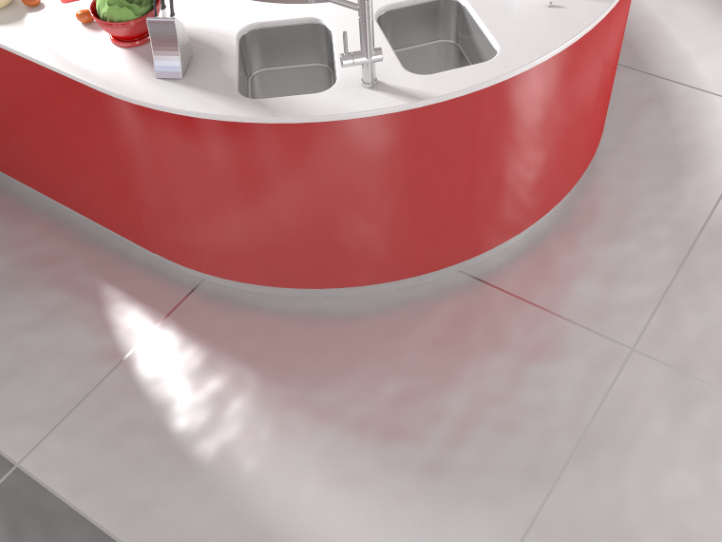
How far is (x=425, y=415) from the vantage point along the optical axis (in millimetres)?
2806

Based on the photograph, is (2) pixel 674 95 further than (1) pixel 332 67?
Yes

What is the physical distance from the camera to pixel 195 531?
8.45 feet

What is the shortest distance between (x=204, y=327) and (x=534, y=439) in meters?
1.24

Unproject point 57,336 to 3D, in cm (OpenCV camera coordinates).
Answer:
(-113, 24, 310)

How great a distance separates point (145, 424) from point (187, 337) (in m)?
0.38

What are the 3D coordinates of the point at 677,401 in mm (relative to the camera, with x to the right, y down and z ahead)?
(1042, 430, 2795)

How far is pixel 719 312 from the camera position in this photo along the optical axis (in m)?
3.03

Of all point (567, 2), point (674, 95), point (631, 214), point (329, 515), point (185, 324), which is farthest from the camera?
point (674, 95)

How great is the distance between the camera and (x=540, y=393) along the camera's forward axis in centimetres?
284

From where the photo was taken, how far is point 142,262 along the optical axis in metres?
3.32

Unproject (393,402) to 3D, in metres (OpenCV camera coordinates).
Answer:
(0.11, 0.44, 2.84)

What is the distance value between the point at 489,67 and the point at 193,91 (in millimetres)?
909

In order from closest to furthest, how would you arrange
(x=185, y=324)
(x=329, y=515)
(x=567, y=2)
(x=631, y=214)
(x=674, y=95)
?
(x=329, y=515), (x=567, y=2), (x=185, y=324), (x=631, y=214), (x=674, y=95)

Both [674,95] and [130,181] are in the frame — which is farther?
[674,95]

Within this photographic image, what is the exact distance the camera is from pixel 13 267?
334cm

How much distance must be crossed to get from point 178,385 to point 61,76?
1.11 metres

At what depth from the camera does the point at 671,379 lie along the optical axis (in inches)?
112

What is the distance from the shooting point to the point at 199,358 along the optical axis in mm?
3006

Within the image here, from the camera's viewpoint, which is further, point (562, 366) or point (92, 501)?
point (562, 366)

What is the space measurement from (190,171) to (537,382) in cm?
136

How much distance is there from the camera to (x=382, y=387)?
2888 mm

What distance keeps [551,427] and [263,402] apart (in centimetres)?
96
